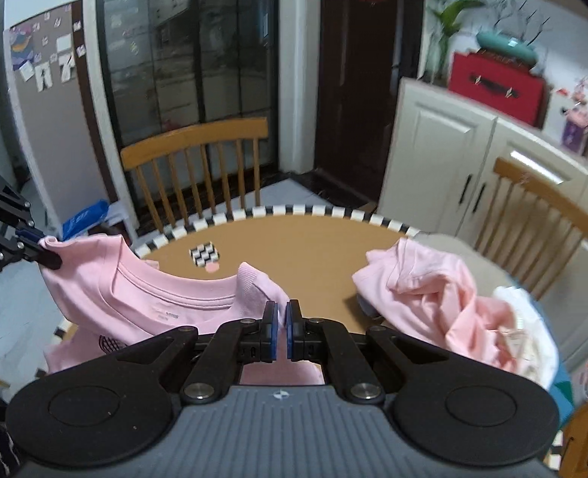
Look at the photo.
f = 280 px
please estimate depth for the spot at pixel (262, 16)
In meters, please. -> Approx. 1.811 meters.
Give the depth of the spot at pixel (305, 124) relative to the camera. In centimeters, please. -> Approx. 236.1 centimeters.
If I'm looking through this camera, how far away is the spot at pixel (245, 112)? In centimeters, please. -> Approx. 227.8 centimeters.
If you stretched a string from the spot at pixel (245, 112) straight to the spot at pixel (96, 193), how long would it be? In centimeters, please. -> Approx. 142.2 centimeters.
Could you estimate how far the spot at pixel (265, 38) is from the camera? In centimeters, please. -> Approx. 195.7 centimeters.
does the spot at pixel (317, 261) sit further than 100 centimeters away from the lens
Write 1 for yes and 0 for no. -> 0
